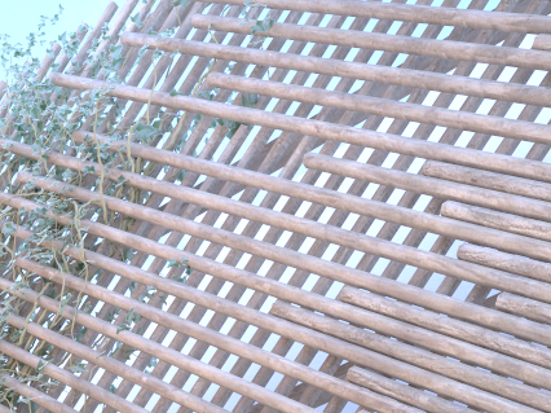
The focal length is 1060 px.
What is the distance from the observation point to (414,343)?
7.78ft

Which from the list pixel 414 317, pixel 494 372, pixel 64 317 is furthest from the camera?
pixel 64 317

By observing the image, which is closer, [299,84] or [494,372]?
[494,372]

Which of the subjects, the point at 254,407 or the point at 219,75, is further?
the point at 219,75

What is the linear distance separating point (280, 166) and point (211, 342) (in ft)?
2.18

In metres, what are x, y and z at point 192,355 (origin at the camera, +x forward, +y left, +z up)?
(2.76, 0.20, -0.32)

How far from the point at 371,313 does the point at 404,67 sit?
73 centimetres

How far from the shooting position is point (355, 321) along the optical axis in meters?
2.48

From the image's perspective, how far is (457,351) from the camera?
2282mm

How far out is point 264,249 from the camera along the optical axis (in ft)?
9.07

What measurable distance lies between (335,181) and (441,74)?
308 mm

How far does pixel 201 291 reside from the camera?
9.17ft

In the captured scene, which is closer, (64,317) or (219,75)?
(64,317)

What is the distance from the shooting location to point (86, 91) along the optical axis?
11.1ft

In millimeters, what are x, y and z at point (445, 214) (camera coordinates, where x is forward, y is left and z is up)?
(2541, -357, -20)

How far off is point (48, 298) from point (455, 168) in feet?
3.78

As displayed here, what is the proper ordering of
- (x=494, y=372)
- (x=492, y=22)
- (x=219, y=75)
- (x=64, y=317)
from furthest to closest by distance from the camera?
(x=219, y=75) → (x=64, y=317) → (x=492, y=22) → (x=494, y=372)

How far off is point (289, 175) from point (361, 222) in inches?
12.5

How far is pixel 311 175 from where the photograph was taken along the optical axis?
2939mm

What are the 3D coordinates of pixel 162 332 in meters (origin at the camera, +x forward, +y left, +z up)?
(2.88, 0.28, -0.28)

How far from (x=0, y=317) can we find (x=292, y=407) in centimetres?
107

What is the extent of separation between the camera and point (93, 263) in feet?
10.2

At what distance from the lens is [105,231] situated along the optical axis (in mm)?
3141
